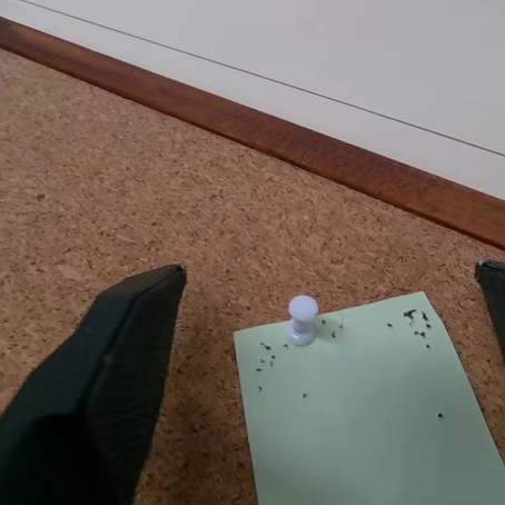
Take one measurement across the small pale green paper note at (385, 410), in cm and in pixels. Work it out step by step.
Real size ≈ 5.3 cm
Endpoints: (248, 431), (476, 397)
Apparent size = √((476 - 248)² + (431 - 397)²) = 231 px
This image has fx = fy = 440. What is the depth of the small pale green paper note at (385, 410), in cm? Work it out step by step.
Depth = focal length × real size / apparent size = 440 × 5.3 / 231 = 10.1 cm
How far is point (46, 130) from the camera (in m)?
0.164
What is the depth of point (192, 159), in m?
0.154
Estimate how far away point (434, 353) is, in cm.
10.8
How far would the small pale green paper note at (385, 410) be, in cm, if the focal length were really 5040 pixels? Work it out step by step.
Depth = focal length × real size / apparent size = 5040 × 5.3 / 231 = 115.6 cm
